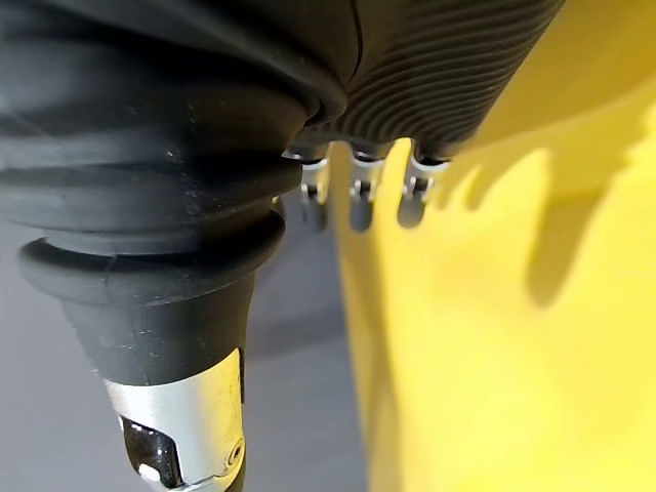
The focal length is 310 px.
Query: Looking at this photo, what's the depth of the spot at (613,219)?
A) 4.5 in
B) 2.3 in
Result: A) 4.5 in
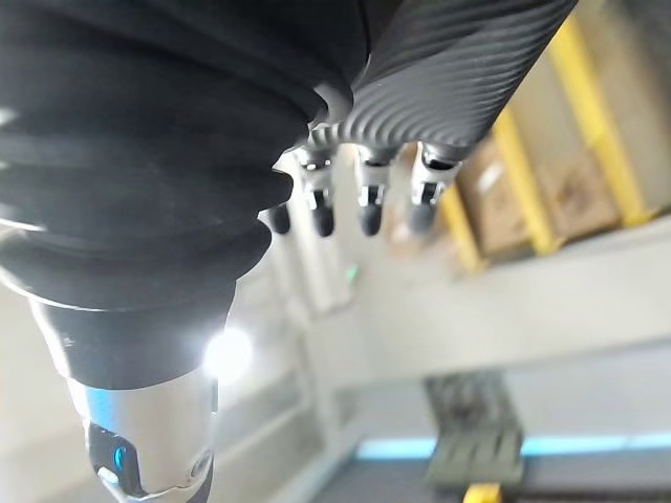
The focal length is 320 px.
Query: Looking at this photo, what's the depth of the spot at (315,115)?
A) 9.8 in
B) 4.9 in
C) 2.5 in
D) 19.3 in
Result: C) 2.5 in
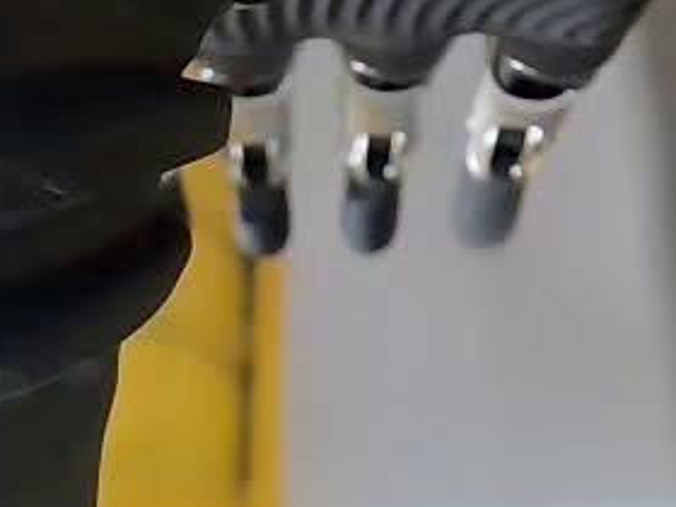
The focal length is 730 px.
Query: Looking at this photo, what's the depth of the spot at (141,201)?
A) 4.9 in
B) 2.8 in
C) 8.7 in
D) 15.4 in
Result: B) 2.8 in
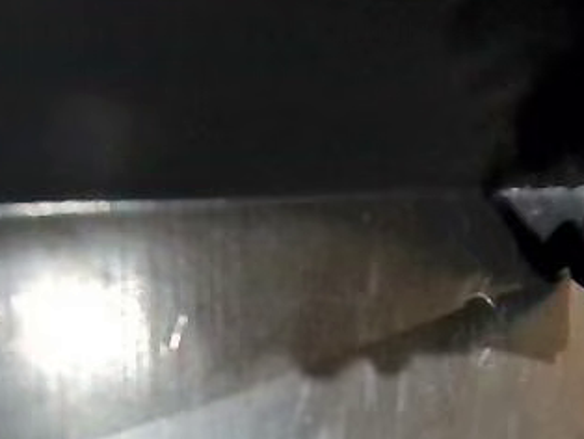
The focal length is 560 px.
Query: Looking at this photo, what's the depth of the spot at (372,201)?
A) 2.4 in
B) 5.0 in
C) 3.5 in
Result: C) 3.5 in
